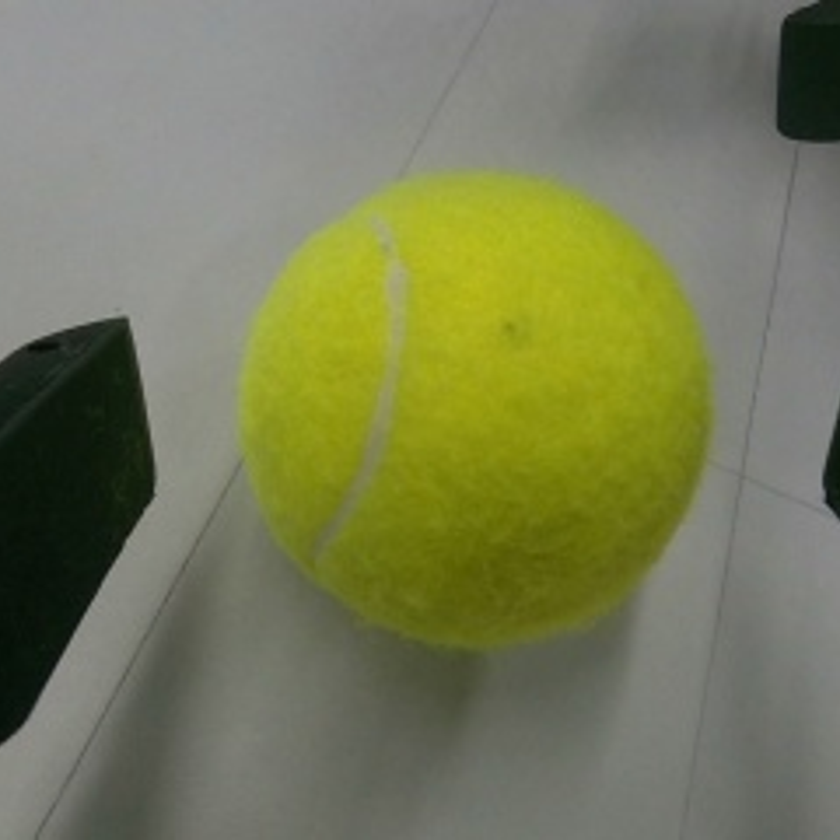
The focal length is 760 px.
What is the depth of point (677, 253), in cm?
18.2
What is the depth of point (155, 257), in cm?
15.0
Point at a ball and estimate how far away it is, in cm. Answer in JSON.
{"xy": [477, 407], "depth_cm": 7.9}
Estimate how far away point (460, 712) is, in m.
0.124
